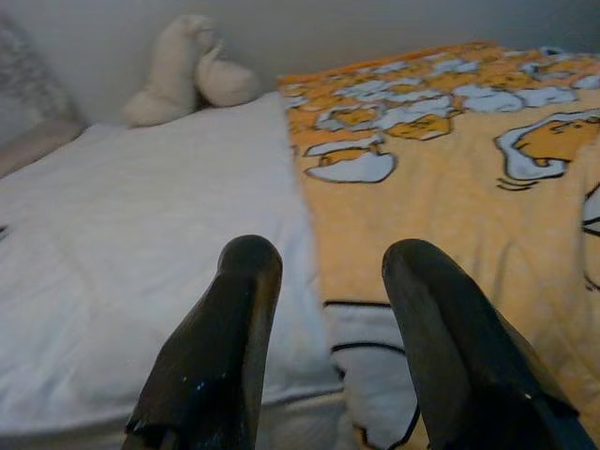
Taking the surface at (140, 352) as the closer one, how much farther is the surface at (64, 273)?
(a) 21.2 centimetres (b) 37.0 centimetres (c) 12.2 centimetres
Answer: c
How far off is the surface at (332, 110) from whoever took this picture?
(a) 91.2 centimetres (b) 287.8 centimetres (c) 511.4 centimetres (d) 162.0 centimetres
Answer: a
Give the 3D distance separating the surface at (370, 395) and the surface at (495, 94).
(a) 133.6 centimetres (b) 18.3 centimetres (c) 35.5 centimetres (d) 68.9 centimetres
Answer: d
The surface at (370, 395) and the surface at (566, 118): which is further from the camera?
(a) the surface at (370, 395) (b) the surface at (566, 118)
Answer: b
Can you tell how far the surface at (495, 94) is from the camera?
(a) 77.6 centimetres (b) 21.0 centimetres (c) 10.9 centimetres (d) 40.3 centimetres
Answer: a
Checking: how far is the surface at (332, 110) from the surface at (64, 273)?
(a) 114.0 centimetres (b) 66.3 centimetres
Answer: b
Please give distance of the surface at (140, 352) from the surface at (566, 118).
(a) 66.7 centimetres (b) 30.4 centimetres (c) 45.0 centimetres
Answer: a
